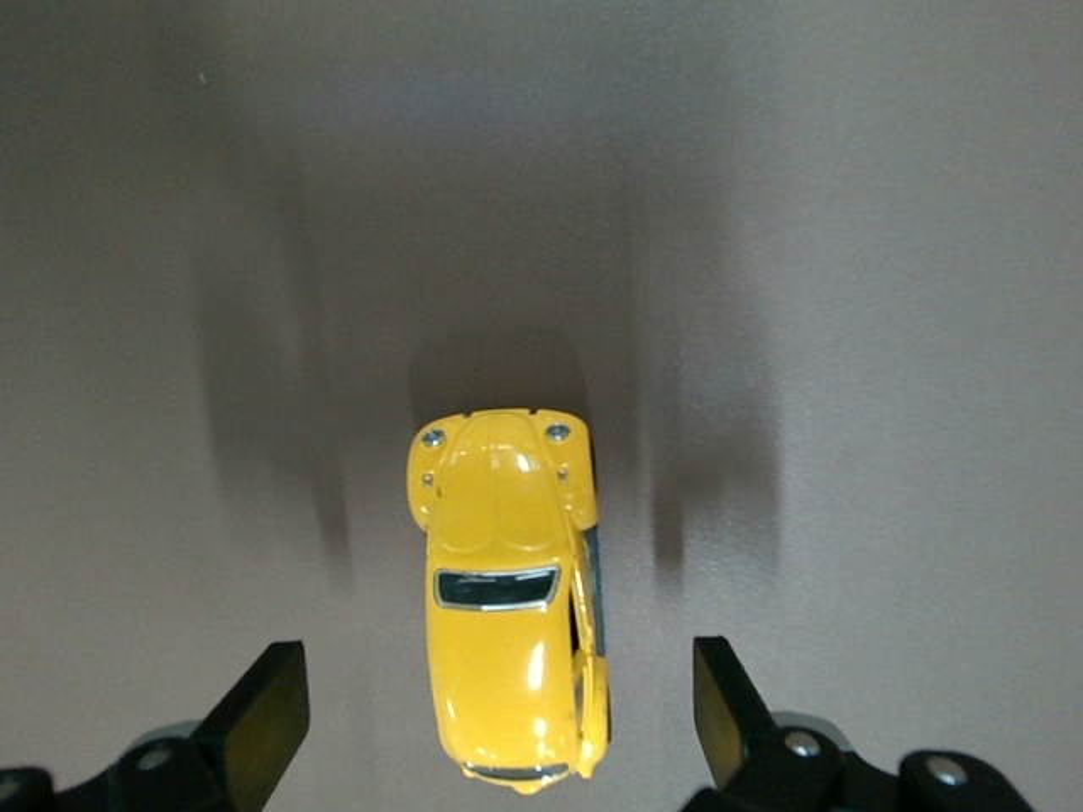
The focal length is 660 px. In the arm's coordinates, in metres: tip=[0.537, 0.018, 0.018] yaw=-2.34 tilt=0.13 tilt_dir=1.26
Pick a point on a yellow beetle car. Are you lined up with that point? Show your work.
Yellow beetle car: at (501, 477)
Where the gripper would land: (502, 646)
Error right in the image ≈ 0.004 m
Error up in the image ≈ 0.049 m
Image right, in the arm's axes = (cos(yaw), sin(yaw)) = (cos(-2.34), sin(-2.34)) = (-0.696, -0.718)
Image up, in the arm's axes = (-sin(yaw), cos(yaw)) = (0.718, -0.696)
Move = error right · image right + error up · image up = 0.004 · (-0.696, -0.718) + 0.049 · (0.718, -0.696) = (0.032, -0.037) m
Target = tip + move = (0.537, 0.018) + (0.032, -0.037) = (0.569, -0.019) m
Length of the move = √(0.032² + (-0.037)²) = 0.049 m
Lined up (within 0.02 m)? 0.049 ≥ 0.02, so no
